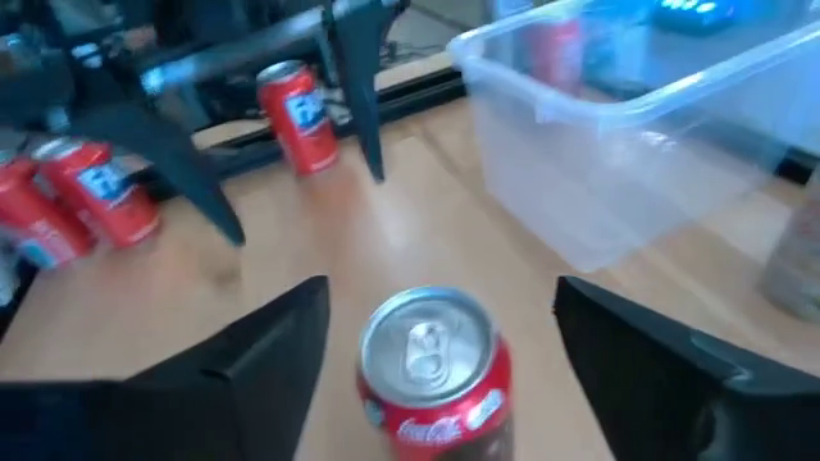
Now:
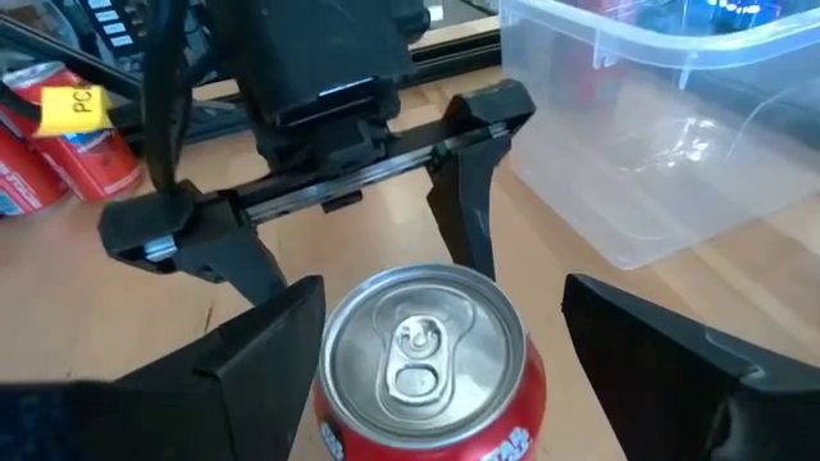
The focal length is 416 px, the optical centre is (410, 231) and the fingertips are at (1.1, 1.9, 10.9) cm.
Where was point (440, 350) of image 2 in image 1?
[440, 344]
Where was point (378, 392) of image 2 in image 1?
[401, 374]
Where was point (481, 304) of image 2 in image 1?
[465, 312]
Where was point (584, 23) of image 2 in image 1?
[529, 90]
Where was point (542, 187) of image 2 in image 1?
[513, 206]
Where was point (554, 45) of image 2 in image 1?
[509, 100]
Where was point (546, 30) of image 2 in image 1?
[500, 90]
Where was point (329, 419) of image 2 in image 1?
[371, 395]
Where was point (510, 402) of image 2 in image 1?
[486, 373]
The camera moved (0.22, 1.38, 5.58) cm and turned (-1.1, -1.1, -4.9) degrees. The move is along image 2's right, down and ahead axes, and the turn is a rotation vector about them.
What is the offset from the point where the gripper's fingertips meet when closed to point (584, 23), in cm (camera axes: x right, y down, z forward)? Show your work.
Match in image 1: (529, 90)
Lens distortion: small
Without the rotation = (529, 90) rotated by (1.1, 1.1, 4.9) degrees = (551, 91)
Parallax in y = 91 − 23 = 68 px
Pixels from centre = 91 − 231 = -140 px
Depth = (focal length × move down − pixels from centre × move ahead) / parallax = (416 × 1.38 − (-140) × 5.58) / 68 = (574.08 − (-781.2)) / 68 = 1355.28 / 68 = 19.9 cm
Right of the camera ≈ 8.5 cm
Down from the camera ≈ -10.0 cm
Offset = (right, down, depth) − fingertips = (8.5, -10.0, 19.9) − (1.1, 1.9, 10.9) = (7.4, -11.9, 9.0) cm
If I closed now, would that point be between the fingertips? no
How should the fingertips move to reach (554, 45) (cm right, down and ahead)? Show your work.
Match in image 1: (509, 100)
Lens distortion: small
Without the rotation = (509, 100) rotated by (1.1, 1.1, 4.9) degrees = (529, 100)
Parallax in y = 100 − 45 = 55 px
Pixels from centre = 100 − 231 = -131 px
Depth = (focal length × move down − pixels from centre × move ahead) / parallax = (416 × 1.38 − (-131) × 5.58) / 55 = (574.08 − (-730.98)) / 55 = 1305.06 / 55 = 23.7 cm
Right of the camera ≈ 8.2 cm
Down from the camera ≈ -10.7 cm
Offset = (right, down, depth) − fingertips = (8.2, -10.7, 23.7) − (1.1, 1.9, 10.9) = (7.1, -12.6, 12.8) cm
If I closed now, would that point be between the fingertips? no
